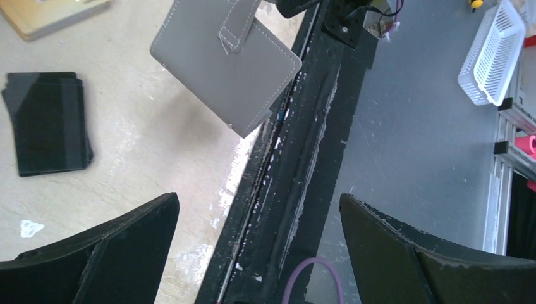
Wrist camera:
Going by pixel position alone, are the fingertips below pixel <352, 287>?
no
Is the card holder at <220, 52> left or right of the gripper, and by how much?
29 mm left
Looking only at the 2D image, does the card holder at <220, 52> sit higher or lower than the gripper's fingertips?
higher
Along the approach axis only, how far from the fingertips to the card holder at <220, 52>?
about 103 mm
